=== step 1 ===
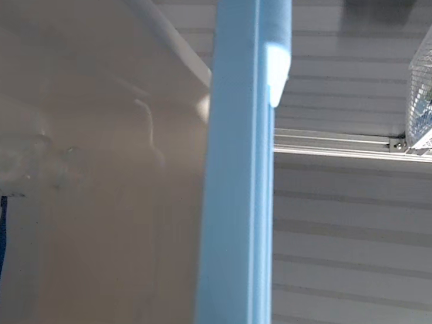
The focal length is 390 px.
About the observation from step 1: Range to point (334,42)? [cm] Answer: about 49.5 cm
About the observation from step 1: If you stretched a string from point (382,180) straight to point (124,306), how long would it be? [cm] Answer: about 61.1 cm
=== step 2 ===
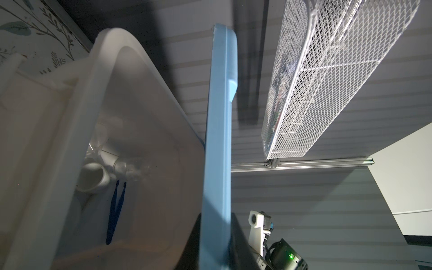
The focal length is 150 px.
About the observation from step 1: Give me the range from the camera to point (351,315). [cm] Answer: about 74.3 cm
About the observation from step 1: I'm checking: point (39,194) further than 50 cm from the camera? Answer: no
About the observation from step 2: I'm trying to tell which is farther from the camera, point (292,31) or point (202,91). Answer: point (202,91)
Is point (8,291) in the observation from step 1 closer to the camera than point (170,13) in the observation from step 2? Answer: no
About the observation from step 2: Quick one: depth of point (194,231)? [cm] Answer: about 7.7 cm
